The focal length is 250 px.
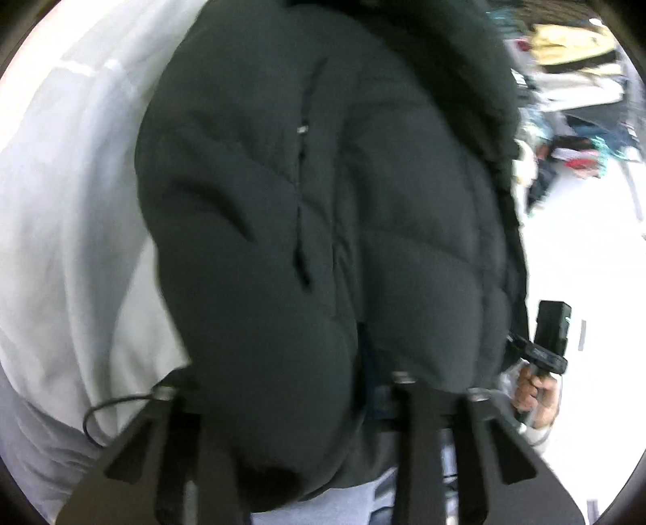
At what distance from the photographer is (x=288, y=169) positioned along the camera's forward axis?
4.97 inches

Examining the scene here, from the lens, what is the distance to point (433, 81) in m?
0.20

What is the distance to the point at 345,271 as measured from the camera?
0.15 m

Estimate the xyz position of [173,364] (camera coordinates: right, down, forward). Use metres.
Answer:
(-0.092, 0.062, 0.127)

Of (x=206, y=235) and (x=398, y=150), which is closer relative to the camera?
(x=206, y=235)

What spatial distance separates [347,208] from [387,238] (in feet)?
0.12

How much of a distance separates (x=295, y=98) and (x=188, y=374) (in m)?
0.16

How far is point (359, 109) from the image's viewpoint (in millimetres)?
171

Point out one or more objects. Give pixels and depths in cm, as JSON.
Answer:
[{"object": "large dark green puffy jacket", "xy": [323, 202], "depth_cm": 14.5}]

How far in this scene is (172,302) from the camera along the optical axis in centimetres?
8.1

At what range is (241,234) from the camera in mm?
101

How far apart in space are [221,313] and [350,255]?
9.5 cm

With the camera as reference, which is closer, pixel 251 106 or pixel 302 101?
pixel 251 106

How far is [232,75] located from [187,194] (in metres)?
0.07

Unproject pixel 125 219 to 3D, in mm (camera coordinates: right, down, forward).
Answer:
(-115, -27, 111)

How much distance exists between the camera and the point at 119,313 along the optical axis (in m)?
0.11

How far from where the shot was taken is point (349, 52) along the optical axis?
0.17 meters

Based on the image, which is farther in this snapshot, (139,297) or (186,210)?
(139,297)
